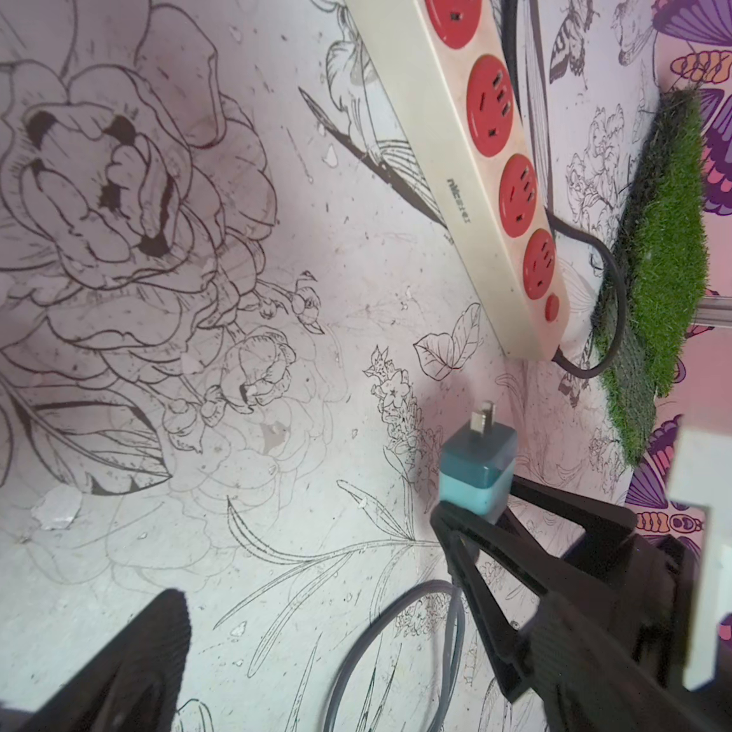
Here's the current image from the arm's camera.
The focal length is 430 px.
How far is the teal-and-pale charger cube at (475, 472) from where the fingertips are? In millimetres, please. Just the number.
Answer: 115
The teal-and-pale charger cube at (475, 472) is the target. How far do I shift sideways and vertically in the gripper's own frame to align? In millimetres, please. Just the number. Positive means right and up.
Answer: (51, -40)
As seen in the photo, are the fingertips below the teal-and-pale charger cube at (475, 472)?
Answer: yes
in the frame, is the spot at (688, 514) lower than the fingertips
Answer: no
